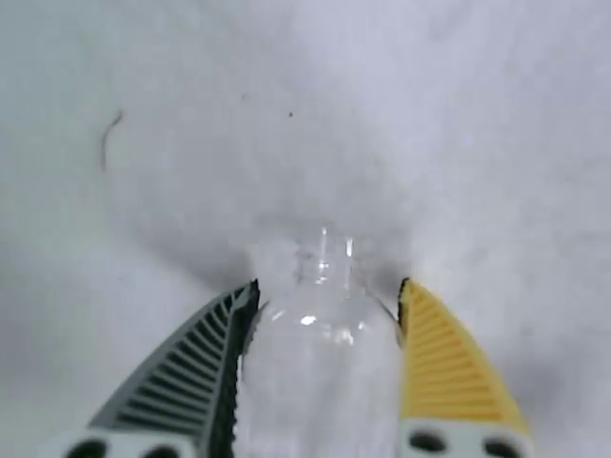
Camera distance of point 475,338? 131 mm
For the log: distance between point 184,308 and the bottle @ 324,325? 41 mm
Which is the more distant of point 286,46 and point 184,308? point 184,308
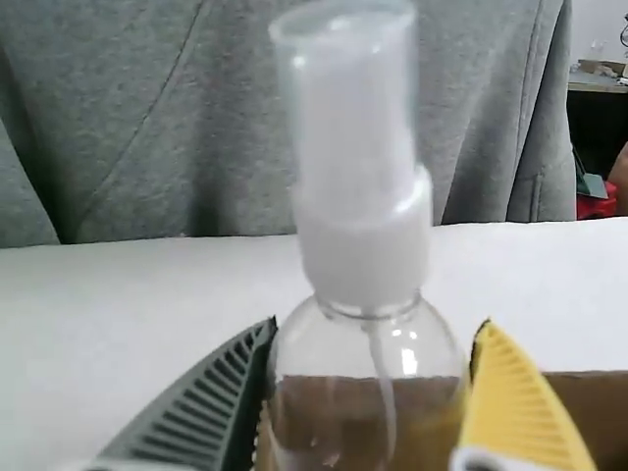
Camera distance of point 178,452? 78 mm
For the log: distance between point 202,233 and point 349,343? 244 mm
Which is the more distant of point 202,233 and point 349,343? point 202,233
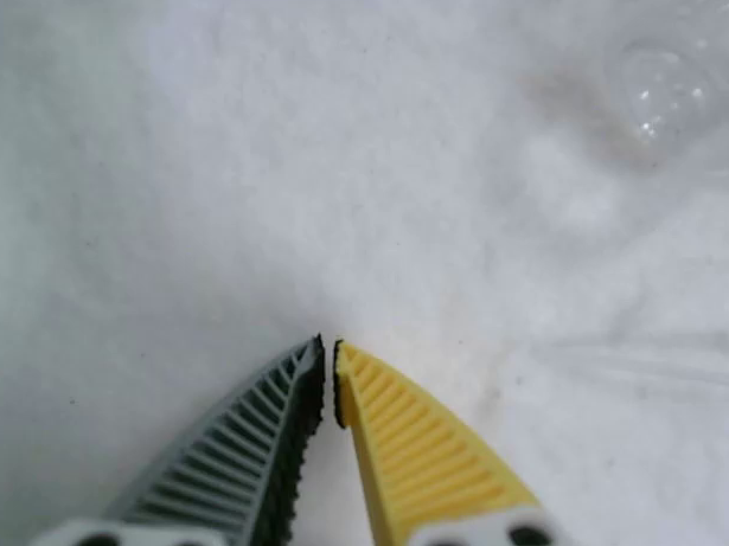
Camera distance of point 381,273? 147 mm
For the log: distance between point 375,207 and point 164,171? 57 mm
